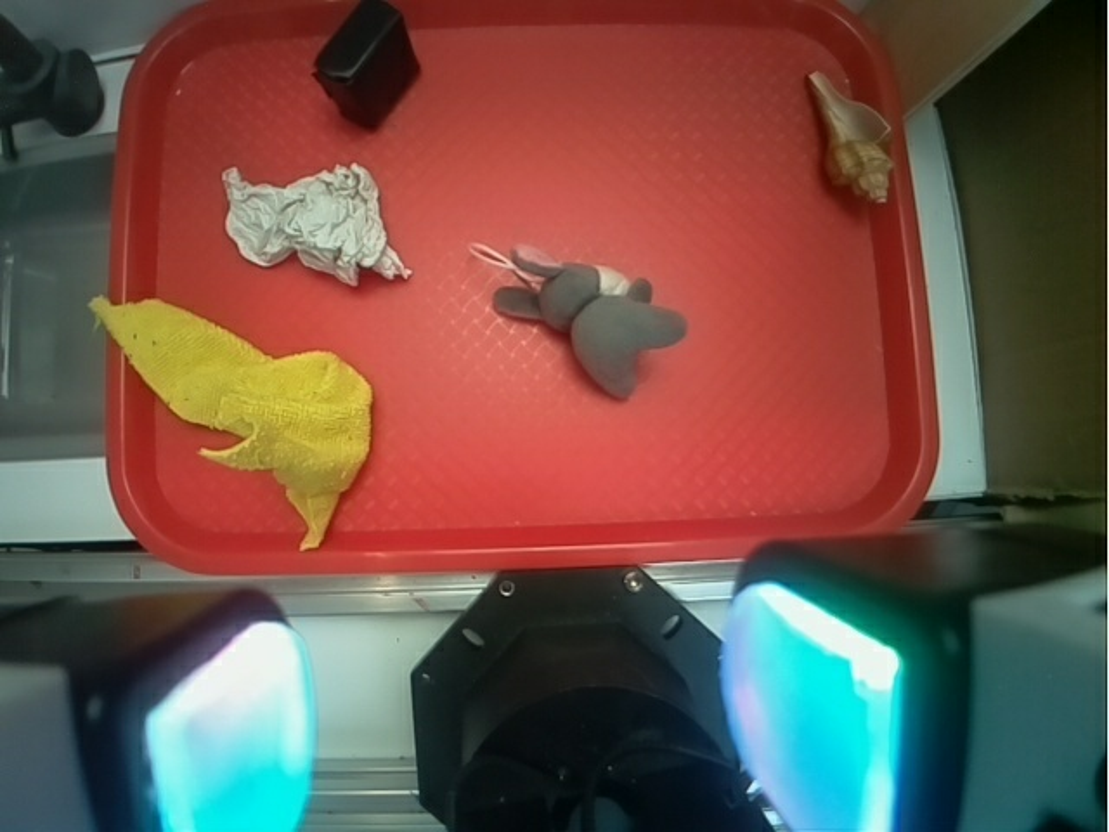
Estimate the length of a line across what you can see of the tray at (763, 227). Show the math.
Real size ≈ 40.8 cm
Edge pixels: (110, 287), (924, 287)
Size in the image = 924 - 110 = 814 px
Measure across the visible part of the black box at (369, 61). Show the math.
Real size ≈ 4.4 cm
Edge pixels: (335, 33), (406, 91)
Size in the image = sqrt((406 - 335)^2 + (91 - 33)^2) = 92 px
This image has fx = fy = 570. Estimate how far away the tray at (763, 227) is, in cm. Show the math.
Depth = focal length * real size / size in the image = 570 * 40.8 / 814 = 28.6 cm
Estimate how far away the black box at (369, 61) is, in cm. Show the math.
Depth = focal length * real size / size in the image = 570 * 4.4 / 92 = 27.3 cm
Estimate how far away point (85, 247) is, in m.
0.283
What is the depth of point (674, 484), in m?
0.281
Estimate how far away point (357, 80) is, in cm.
25.4
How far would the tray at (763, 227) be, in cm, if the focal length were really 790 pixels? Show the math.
Depth = focal length * real size / size in the image = 790 * 40.8 / 814 = 39.6 cm
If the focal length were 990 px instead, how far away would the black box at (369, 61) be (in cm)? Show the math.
Depth = focal length * real size / size in the image = 990 * 4.4 / 92 = 47.3 cm
